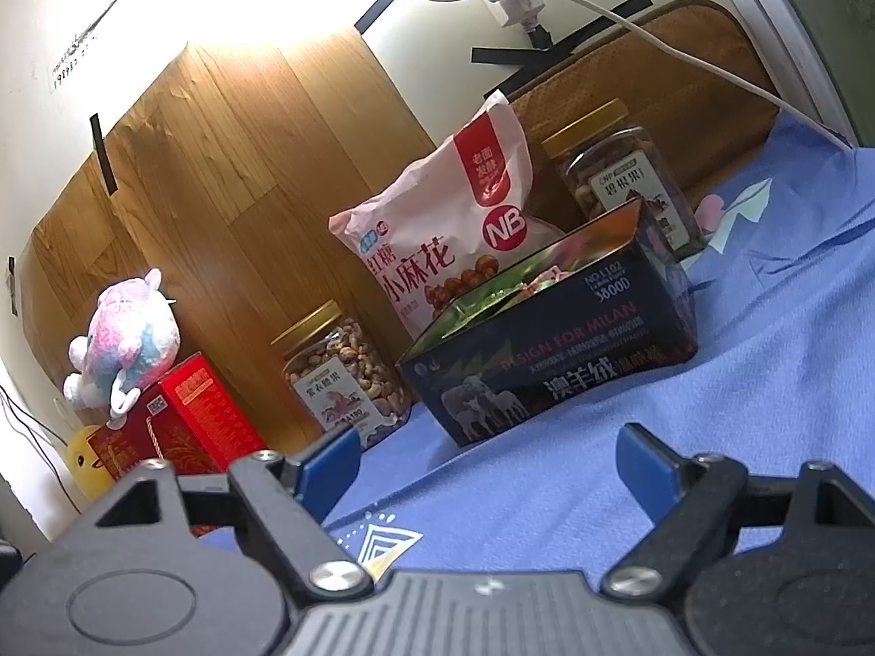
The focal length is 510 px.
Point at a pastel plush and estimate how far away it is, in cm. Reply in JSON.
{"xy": [126, 345], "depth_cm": 45.8}
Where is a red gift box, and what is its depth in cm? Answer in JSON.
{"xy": [180, 425], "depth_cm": 48.6}
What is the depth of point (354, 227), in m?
0.52
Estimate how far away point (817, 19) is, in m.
0.37
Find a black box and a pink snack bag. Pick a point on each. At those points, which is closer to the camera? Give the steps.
Black box: pixel (554, 365), depth ~ 32.3 cm
Pink snack bag: pixel (445, 237), depth ~ 47.6 cm
Compare the depths: 32.3 < 47.6
Answer: black box
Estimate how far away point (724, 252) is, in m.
0.38
